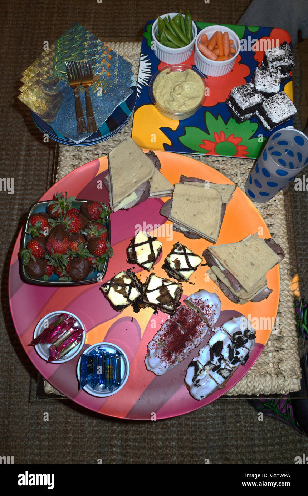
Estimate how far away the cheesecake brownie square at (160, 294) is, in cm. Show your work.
Endpoints: (144, 286), (179, 299)
Real size ~ 6.0 cm
Apparent size = sqrt((179 - 144)**2 + (299 - 286)**2) = 37 px
Focal length ~ 350 px
Distance = focal length * real size / apparent size = 350 * 6.0 / 37 = 56.8 cm
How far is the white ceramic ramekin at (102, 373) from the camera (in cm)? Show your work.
Endpoints: (102, 342), (102, 397)
Real size ~ 8.2 cm
Apparent size = 397 - 342 = 55 px
Distance = focal length * real size / apparent size = 350 * 8.2 / 55 = 52.2 cm
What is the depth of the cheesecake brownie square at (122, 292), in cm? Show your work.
Endpoints: (108, 301), (139, 280)
Real size ~ 6.0 cm
Apparent size = sqrt((139 - 108)**2 + (301 - 280)**2) = 37 px
Distance = focal length * real size / apparent size = 350 * 6.0 / 37 = 56.8 cm
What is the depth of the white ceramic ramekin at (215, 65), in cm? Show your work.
Endpoints: (216, 25), (216, 77)
Real size ~ 9.7 cm
Apparent size = 77 - 25 = 52 px
Distance = focal length * real size / apparent size = 350 * 9.7 / 52 = 65.3 cm
